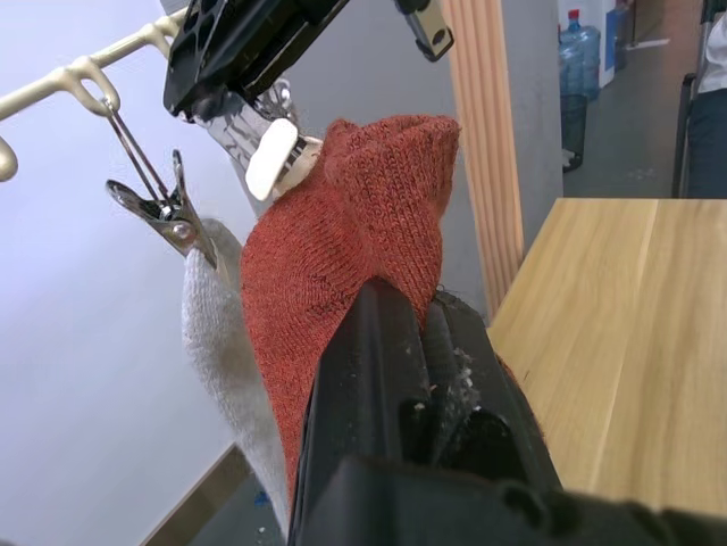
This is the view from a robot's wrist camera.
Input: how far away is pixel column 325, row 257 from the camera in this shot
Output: I'd estimate 0.114 m.
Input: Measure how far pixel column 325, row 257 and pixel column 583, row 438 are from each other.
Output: About 0.232 m apart.
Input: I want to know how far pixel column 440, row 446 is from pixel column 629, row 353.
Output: 0.286 m
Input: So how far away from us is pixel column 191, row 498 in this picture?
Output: I'd say 0.919 m.
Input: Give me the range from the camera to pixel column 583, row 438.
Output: It's 0.266 m away.
